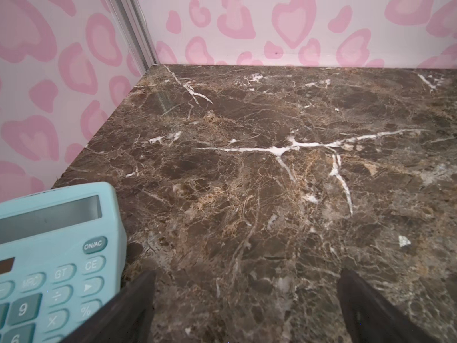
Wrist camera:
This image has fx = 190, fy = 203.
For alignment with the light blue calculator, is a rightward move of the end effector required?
no
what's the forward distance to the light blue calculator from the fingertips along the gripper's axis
4.7cm
